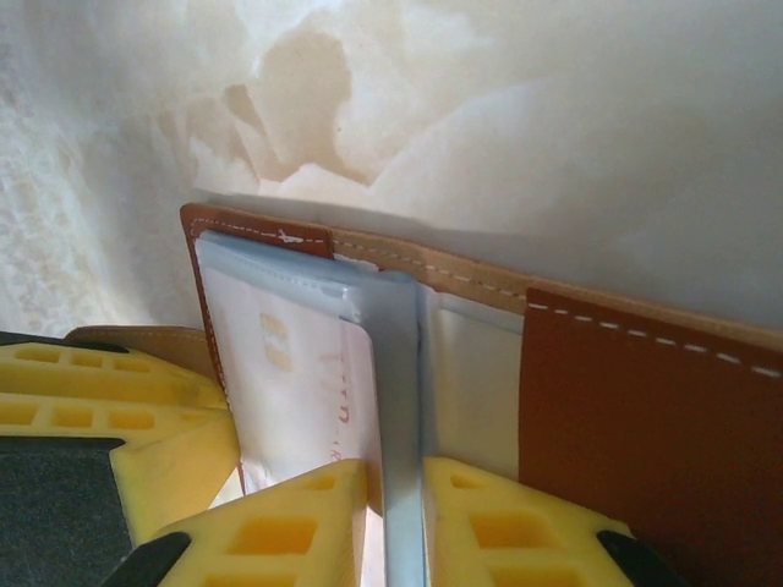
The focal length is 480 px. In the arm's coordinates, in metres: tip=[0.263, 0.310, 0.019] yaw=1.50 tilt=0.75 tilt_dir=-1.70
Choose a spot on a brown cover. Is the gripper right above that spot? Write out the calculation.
Brown cover: pixel (649, 417)
Where the gripper would land: (394, 480)
Offset right in the image ≈ 0.039 m
Offset up in the image ≈ 0.032 m
Image right, in the arm's axes = (cos(yaw), sin(yaw)) = (cos(1.50), sin(1.50)) = (0.071, 0.997)
Image up, in the arm's axes = (-sin(yaw), cos(yaw)) = (-0.997, 0.071)
Move = offset right × image right + offset up × image up = 0.039 × (0.071, 0.997) + 0.032 × (-0.997, 0.071) = (-0.029, 0.041) m
Target = tip + move = (0.263, 0.310) + (-0.029, 0.041) = (0.234, 0.351) m
Length of the move = √((-0.029)² + 0.041²) = 0.050 m
Lined up (within 0.02 m)? 0.050 ≥ 0.02, so no
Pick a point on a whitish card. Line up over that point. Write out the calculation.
Whitish card: pixel (306, 391)
Where the gripper would land: (394, 480)
Offset right in the image ≈ -0.019 m
Offset up in the image ≈ 0.014 m
Image right, in the arm's axes = (cos(yaw), sin(yaw)) = (cos(1.50), sin(1.50)) = (0.071, 0.997)
Image up, in the arm's axes = (-sin(yaw), cos(yaw)) = (-0.997, 0.071)
Move = offset right × image right + offset up × image up = -0.019 × (0.071, 0.997) + 0.014 × (-0.997, 0.071) = (-0.015, -0.018) m
Target = tip + move = (0.263, 0.310) + (-0.015, -0.018) = (0.248, 0.292) m
Length of the move = √((-0.015)² + (-0.018)²) = 0.023 m
Already lined up (within 0.02 m)? 0.023 ≥ 0.02, so no
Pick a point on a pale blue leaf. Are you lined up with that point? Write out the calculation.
Pale blue leaf: pixel (405, 367)
Where the gripper would land: (394, 480)
Offset right in the image ≈ 0.001 m
Offset up in the image ≈ 0.024 m
Image right, in the arm's axes = (cos(yaw), sin(yaw)) = (cos(1.50), sin(1.50)) = (0.071, 0.997)
Image up, in the arm's axes = (-sin(yaw), cos(yaw)) = (-0.997, 0.071)
Move = offset right × image right + offset up × image up = 0.001 × (0.071, 0.997) + 0.024 × (-0.997, 0.071) = (-0.024, 0.003) m
Target = tip + move = (0.263, 0.310) + (-0.024, 0.003) = (0.239, 0.313) m
Length of the move = √((-0.024)² + 0.003²) = 0.024 m
Lined up (within 0.02 m)? 0.024 ≥ 0.02, so no
